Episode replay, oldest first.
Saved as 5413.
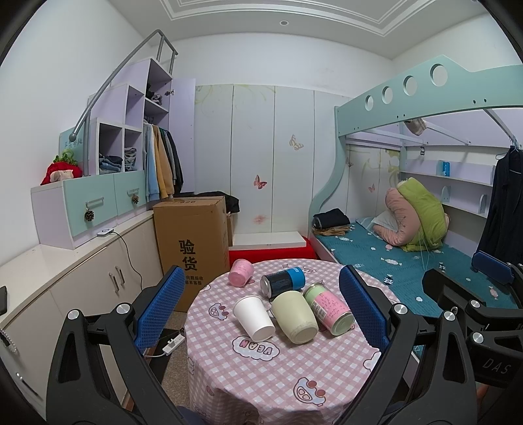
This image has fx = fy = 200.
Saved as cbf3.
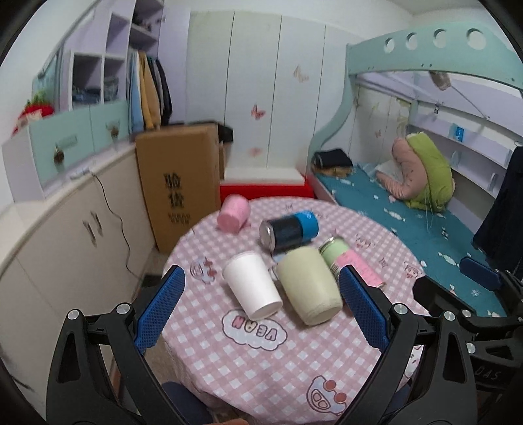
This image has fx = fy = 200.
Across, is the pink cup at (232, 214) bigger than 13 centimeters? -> no
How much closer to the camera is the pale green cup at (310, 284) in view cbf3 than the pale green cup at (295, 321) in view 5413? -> 8.4 centimeters
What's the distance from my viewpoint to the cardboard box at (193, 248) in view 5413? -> roughly 122.3 centimeters
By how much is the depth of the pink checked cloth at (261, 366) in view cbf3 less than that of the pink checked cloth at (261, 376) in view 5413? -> 6.0 centimeters
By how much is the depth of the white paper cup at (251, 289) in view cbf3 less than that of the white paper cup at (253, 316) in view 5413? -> 10.4 centimeters
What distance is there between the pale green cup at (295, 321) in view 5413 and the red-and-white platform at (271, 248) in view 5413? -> roughly 132.0 centimeters
